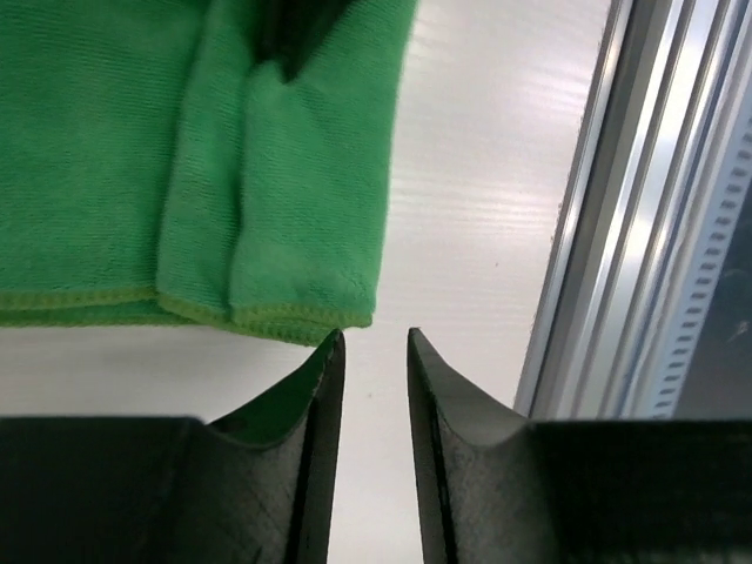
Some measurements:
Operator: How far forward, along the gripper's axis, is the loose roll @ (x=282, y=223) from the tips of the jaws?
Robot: 37 mm.
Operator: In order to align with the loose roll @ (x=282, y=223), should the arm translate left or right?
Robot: Left.
